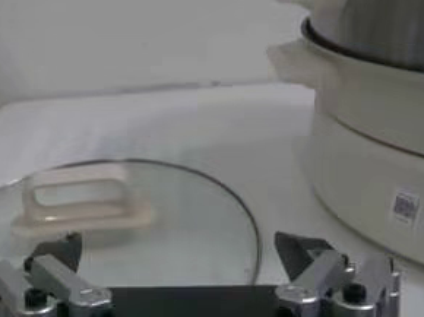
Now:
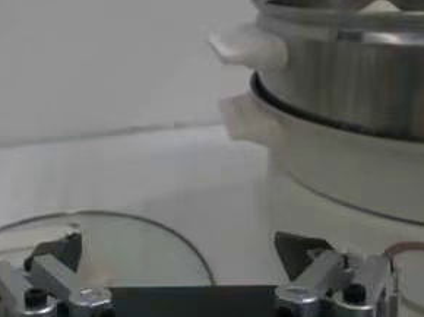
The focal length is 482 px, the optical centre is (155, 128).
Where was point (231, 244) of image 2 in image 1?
[272, 194]
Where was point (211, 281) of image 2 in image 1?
[254, 231]
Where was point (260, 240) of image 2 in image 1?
[303, 188]
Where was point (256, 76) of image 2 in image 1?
[308, 23]
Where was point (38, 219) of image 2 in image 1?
[79, 165]
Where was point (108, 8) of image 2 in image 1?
out of view
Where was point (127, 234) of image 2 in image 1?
[167, 181]
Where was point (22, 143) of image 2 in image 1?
[61, 96]
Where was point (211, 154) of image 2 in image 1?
[250, 110]
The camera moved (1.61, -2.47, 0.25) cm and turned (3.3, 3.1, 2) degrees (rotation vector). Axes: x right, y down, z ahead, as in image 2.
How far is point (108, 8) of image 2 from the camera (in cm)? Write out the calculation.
In image 1: out of view, so can't triangulate
Depth by eye ≈ 67.9 cm
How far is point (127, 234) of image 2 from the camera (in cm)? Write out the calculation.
In image 1: (167, 181)
Lens distortion: small
With the camera's turn undone = (167, 181) rotated by (-3.3, -3.1, -2) degrees = (143, 209)
Parallax in y = 209 - 234 = -25 px
Pixels from centre = 209 - 128 = 81 px
Depth = (focal length * move down - pixels from centre * move ahead) / parallax = (482 * (-2.47) - 81 * 0.25) / (-25) = (-1190.54 - 20.25) / (-25) = -1210.79 / (-25) = 48.4 cm
